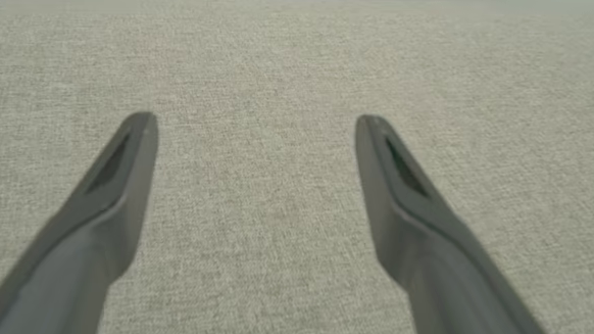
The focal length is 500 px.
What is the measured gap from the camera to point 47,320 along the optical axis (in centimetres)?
6.2

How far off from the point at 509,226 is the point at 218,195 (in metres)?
0.120

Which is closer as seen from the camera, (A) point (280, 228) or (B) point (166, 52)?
(A) point (280, 228)

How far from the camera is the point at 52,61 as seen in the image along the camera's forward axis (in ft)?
0.799

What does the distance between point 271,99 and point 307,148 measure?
3.8cm

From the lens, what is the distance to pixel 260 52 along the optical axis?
287 millimetres

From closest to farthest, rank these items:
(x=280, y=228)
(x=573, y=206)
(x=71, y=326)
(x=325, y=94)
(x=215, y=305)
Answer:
1. (x=71, y=326)
2. (x=215, y=305)
3. (x=280, y=228)
4. (x=573, y=206)
5. (x=325, y=94)

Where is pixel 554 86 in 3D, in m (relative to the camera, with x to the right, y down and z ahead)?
(0.155, -0.050, 0.317)

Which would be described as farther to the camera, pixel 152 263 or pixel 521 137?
pixel 521 137

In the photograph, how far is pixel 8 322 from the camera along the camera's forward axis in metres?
0.059

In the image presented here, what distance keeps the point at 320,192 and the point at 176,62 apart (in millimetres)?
113

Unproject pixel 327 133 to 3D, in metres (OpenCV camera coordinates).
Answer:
(0.014, -0.016, 0.240)

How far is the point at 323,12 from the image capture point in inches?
14.17

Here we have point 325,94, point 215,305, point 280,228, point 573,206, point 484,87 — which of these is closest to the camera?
point 215,305

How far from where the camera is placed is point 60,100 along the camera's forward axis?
0.220 meters

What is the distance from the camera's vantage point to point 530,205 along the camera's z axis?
9.11 inches

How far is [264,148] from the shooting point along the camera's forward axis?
0.223 metres

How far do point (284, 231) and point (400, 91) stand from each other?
4.92 inches

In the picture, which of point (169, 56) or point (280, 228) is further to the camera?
point (169, 56)

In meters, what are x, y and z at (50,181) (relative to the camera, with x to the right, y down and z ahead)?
(-0.096, 0.006, 0.186)

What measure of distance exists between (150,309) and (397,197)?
0.349 feet

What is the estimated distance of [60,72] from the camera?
23.7 cm

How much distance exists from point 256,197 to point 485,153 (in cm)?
11.9
